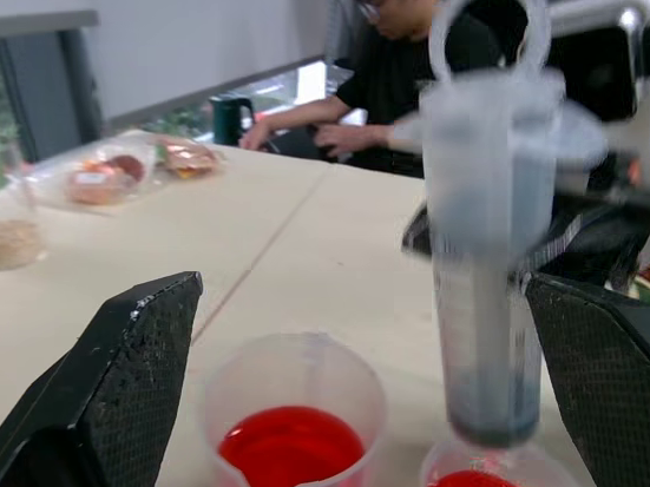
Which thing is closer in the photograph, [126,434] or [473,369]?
[126,434]

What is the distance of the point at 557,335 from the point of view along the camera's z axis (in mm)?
89

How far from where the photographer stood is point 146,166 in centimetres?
62.7

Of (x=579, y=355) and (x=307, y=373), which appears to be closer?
(x=579, y=355)

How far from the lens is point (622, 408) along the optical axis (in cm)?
6.9

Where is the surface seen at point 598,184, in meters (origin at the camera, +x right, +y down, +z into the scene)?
(0.094, -0.020, 0.162)

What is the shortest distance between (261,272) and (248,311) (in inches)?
2.52

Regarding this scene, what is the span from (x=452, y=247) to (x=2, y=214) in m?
0.464

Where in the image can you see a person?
(407,58)

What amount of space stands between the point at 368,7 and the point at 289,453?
1.008 metres

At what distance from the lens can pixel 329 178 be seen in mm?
725

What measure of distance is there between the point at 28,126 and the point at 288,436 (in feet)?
3.288

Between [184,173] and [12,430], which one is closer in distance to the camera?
[12,430]

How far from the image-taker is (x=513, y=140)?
0.115 meters

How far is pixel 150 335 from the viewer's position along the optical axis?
0.241 ft

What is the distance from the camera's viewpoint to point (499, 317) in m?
0.146

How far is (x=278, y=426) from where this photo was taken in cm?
27.3

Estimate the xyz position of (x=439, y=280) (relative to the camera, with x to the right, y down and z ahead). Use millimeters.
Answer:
(38, 12, 155)
